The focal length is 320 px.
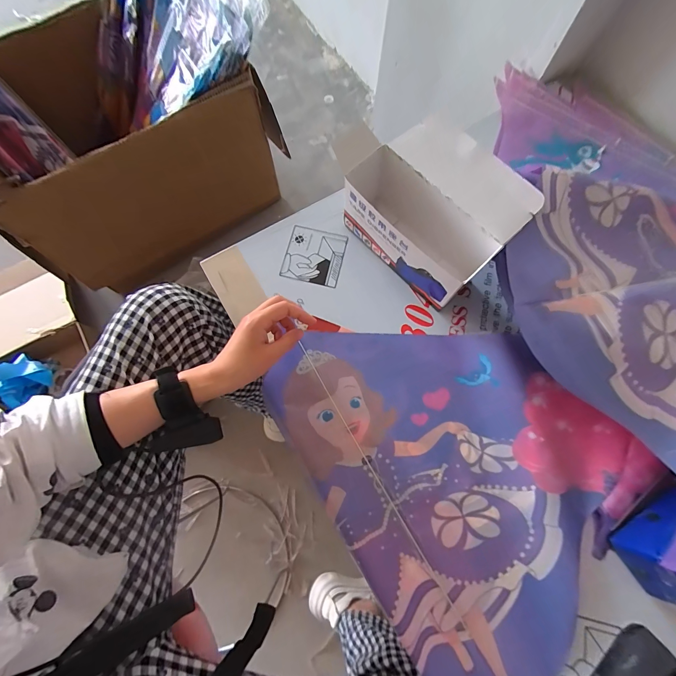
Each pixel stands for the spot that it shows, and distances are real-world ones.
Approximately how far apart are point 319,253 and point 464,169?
0.230m

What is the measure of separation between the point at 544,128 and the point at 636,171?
165mm

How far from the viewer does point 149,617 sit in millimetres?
331

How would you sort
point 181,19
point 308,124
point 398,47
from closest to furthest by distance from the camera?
point 181,19, point 398,47, point 308,124

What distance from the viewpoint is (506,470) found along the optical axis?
0.421 metres

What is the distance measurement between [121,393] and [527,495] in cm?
49.6

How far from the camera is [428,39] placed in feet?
2.606

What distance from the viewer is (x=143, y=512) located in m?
0.366

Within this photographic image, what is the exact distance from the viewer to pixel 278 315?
38.5 centimetres

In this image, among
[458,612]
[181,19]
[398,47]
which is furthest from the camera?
[398,47]

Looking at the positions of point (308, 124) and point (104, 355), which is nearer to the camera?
point (104, 355)

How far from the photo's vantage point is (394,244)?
1.425 feet

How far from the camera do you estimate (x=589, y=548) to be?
15.82 inches

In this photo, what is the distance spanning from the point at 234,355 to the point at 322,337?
0.464ft

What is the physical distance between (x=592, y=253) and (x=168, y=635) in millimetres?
687

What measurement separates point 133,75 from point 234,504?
1.105m

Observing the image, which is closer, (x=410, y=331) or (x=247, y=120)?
(x=410, y=331)

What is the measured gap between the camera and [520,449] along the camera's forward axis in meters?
0.419

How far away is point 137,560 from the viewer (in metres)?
0.346

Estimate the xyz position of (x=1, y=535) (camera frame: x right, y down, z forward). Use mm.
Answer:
(-289, 170, 276)

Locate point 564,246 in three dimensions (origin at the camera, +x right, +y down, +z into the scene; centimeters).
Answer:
(29.9, -12.1, 42.6)

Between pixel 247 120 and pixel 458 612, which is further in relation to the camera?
pixel 247 120

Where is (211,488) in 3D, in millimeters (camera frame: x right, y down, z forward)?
(-336, 398, 855)
